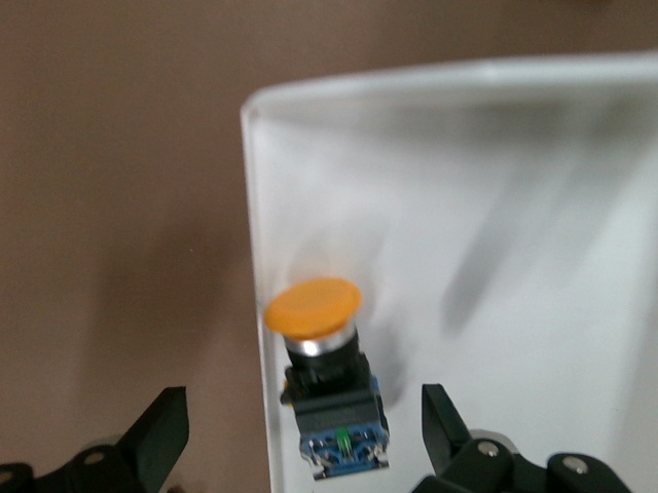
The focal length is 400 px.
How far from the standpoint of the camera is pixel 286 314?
0.269 m

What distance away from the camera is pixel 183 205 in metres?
0.383

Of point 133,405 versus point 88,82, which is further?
point 133,405

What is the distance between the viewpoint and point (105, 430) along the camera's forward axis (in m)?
0.453

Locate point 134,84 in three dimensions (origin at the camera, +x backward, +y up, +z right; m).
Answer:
(-0.353, 0.147, -0.177)

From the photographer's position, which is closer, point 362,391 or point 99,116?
point 362,391

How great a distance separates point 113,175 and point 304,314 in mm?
245

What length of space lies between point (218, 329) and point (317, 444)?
8.15 inches

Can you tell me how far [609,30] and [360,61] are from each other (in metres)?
0.217

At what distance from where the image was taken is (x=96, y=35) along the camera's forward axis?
34.2 cm

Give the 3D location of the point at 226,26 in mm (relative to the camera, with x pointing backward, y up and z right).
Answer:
(-342, 192, -91)

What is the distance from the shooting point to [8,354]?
0.426m

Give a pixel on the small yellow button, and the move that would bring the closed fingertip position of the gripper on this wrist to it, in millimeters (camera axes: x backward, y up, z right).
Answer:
(320, 381), offset (-87, -25, 4)

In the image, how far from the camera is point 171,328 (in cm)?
41.8

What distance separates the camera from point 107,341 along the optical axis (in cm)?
42.2

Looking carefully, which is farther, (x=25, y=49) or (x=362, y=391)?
(x=25, y=49)

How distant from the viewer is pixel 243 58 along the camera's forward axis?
349 millimetres

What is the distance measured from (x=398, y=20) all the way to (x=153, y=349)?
403 millimetres
